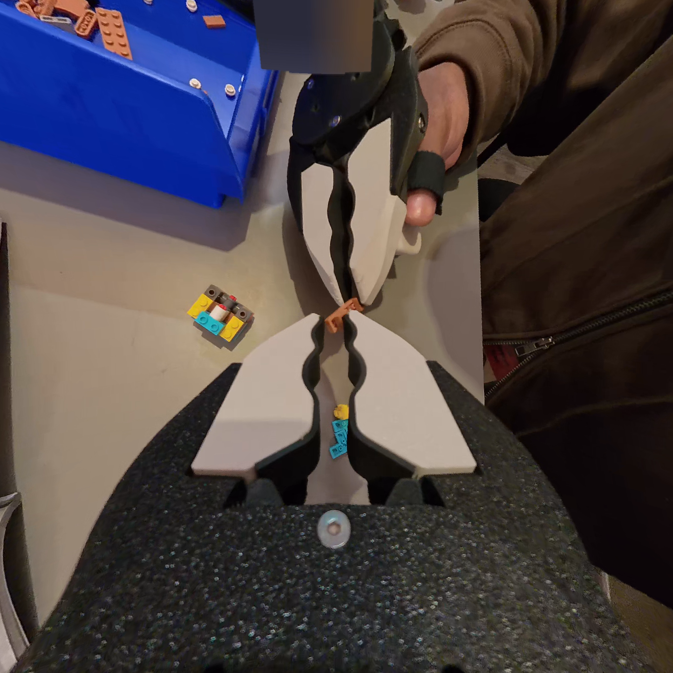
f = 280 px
Q: the depth at the point at (183, 389)?
A: 190 mm
Q: the depth at the point at (497, 257)?
A: 303 mm
Q: the depth at the point at (298, 373)?
A: 90 mm
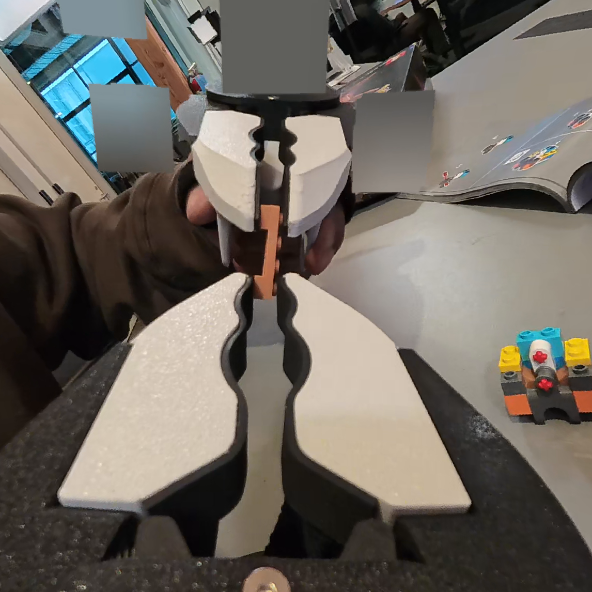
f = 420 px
Q: the depth at the point at (514, 440)?
A: 182 mm
Q: the depth at the point at (577, 458)?
A: 165 mm
Q: the depth at the point at (373, 16)?
A: 3632 mm
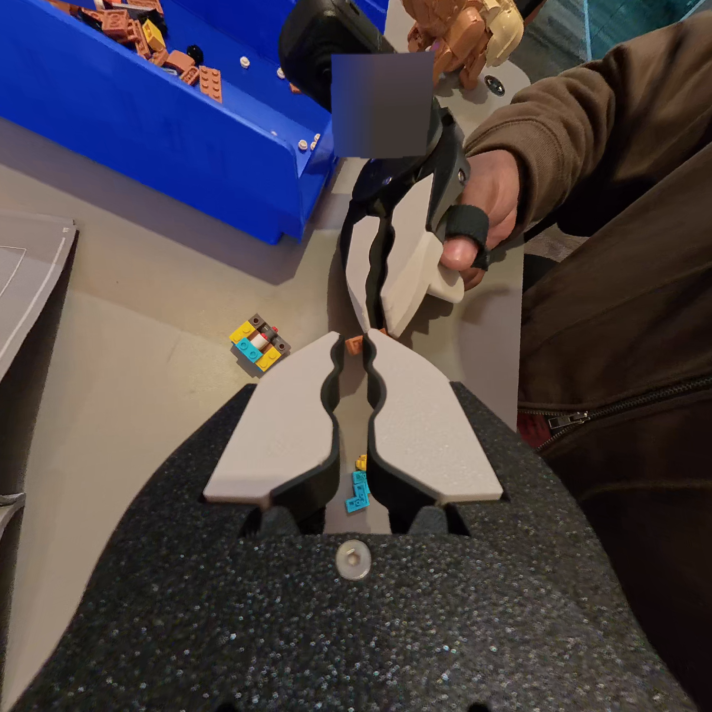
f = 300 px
Q: the depth at the point at (563, 429)?
A: 276 mm
Q: the depth at the point at (283, 115)?
A: 274 mm
Q: the depth at the point at (288, 261)?
A: 243 mm
